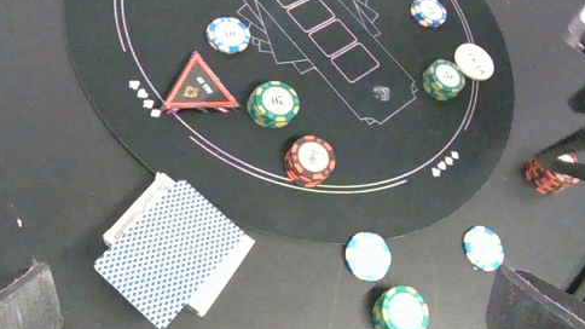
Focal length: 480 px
How about the DEALER disc located at <369, 257>, does it exceed 2 centimetres across? Answer yes or no.
yes
For this image, determine the depth of the red triangle marker. [cm] Number only.
41.4
Let me check the distance from the red triangle marker located at <200, 90> to the DEALER disc located at <369, 257>. [cm] Number only.
20.2
Please tell me the depth of the DEALER disc located at <369, 257> as seen from the camera. [cm] Number only.
39.5
